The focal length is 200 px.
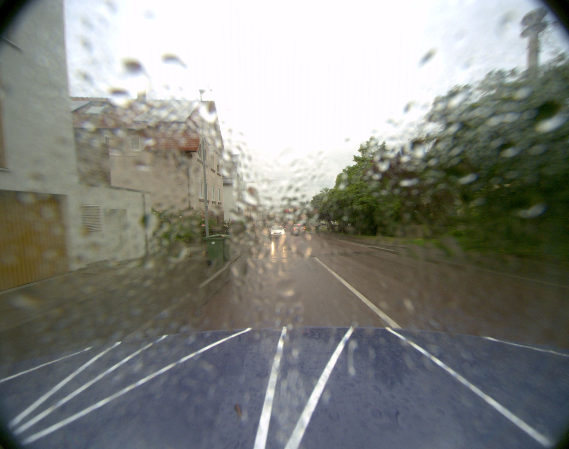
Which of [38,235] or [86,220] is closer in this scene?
[38,235]

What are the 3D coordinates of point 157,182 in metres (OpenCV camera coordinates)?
(-8.70, -3.03, 13.61)

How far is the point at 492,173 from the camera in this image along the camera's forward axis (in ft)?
19.2

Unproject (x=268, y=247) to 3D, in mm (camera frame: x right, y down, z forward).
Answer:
(-1270, 1538, 14592)

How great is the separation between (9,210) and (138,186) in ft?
32.6

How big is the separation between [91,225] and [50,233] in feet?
4.38

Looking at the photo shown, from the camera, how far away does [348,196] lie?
18.3 metres

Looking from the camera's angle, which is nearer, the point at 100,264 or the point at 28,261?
the point at 28,261

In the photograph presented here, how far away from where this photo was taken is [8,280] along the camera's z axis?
462 cm

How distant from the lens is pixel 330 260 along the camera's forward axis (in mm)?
9206

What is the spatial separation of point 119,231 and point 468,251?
14.4 metres

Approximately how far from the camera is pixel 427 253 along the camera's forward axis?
901 cm

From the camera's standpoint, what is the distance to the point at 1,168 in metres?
4.35

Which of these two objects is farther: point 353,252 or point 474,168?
point 353,252

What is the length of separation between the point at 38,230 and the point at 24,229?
0.28m

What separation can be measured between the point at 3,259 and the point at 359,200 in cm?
1847

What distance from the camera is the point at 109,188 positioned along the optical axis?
858 centimetres

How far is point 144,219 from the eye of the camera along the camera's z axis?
9046 mm

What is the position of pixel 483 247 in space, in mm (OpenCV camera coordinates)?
(7436, 793, 7507)

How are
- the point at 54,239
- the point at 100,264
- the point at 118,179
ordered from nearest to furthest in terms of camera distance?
the point at 54,239 < the point at 100,264 < the point at 118,179

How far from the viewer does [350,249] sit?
12571 mm

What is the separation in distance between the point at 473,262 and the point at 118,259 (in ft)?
43.9

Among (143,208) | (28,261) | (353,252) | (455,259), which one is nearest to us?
(28,261)
